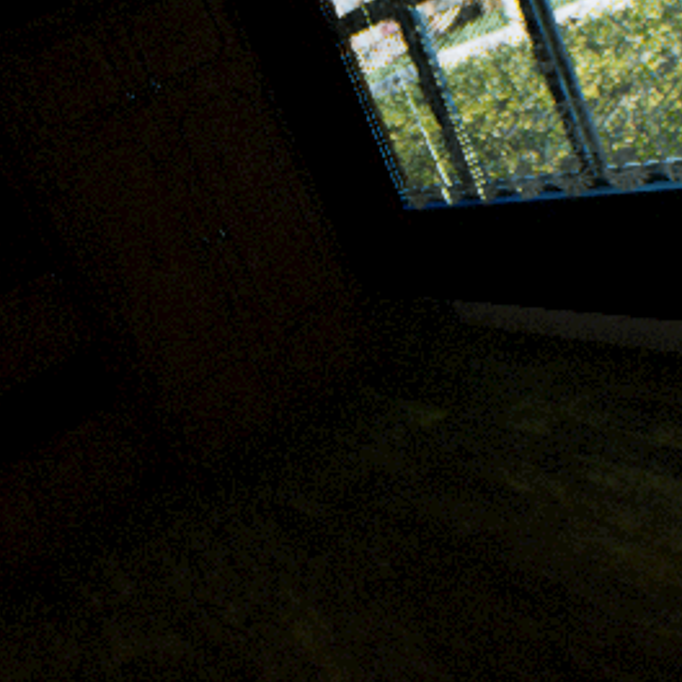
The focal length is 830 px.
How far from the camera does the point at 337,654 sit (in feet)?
9.70

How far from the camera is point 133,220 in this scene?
4.17 metres

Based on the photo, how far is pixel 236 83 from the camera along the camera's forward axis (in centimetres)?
436

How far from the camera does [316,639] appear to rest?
10.1ft

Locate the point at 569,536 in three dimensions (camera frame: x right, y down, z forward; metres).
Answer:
(0.77, 0.66, 3.07)

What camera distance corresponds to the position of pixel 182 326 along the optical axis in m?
4.36

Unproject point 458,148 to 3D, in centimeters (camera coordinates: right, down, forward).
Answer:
(62, -107, 457)

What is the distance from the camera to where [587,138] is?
3.83 meters

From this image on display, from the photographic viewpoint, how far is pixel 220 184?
4.38 meters

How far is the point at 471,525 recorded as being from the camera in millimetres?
3336

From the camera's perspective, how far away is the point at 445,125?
14.8 feet
